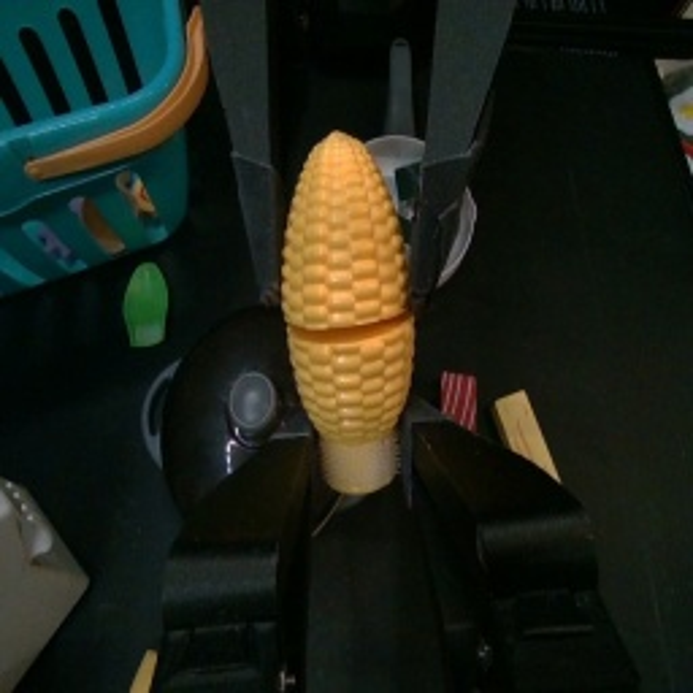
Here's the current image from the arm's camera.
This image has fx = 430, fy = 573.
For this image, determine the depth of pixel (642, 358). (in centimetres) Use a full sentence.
Looking through the camera, pixel (642, 358) is about 38.1 cm away.
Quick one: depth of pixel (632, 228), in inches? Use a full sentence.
The distance from the camera to pixel (632, 228) is 16.9 in.
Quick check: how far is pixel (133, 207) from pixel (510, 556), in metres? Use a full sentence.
A straight line from pixel (133, 207) to pixel (510, 556) would be 0.368 m long.
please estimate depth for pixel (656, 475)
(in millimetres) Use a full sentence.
From the viewpoint of this photo, pixel (656, 475) is 346 mm away.
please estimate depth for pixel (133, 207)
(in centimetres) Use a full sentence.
Pixel (133, 207) is at a depth of 35.3 cm.
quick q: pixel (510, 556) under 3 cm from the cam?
nope
